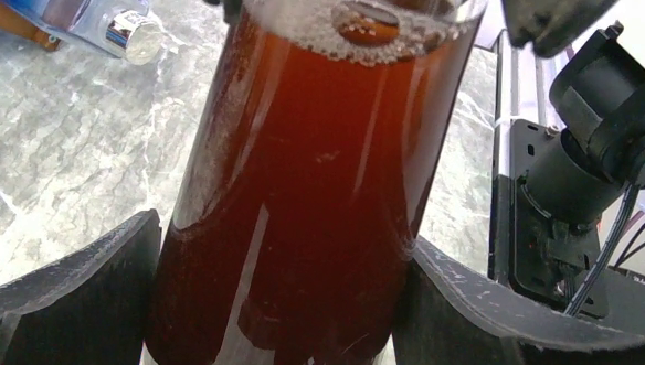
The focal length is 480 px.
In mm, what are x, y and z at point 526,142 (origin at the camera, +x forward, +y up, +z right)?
(458, 38, 191)

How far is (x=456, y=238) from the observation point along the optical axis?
373 millimetres

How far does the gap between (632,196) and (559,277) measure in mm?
75

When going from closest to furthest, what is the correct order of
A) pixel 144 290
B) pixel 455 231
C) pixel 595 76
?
pixel 144 290, pixel 595 76, pixel 455 231

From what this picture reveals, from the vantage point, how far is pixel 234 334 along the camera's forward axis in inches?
3.89

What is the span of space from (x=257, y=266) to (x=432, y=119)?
0.142 ft

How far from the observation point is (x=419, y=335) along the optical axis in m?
0.112

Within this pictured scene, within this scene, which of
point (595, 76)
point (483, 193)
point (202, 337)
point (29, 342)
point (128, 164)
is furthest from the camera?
point (483, 193)

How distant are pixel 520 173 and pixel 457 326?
0.372 m

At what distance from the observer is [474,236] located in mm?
379

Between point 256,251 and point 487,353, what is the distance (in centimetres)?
4.3

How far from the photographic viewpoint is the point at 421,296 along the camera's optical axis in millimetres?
110

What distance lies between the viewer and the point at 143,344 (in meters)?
0.124

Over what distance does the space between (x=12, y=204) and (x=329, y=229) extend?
11.82 inches

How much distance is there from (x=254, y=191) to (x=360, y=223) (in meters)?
0.022

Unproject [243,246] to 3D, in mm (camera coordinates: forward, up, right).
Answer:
(92, -12, -15)

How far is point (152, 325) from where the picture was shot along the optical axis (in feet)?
0.377

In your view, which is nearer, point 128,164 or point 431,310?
point 431,310

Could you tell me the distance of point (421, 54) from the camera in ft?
0.263

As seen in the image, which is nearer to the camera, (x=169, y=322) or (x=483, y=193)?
(x=169, y=322)

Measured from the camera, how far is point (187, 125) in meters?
0.389

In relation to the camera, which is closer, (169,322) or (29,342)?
(29,342)

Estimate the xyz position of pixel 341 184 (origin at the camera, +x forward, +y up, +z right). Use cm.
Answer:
(8.8, 0.0, 0.3)
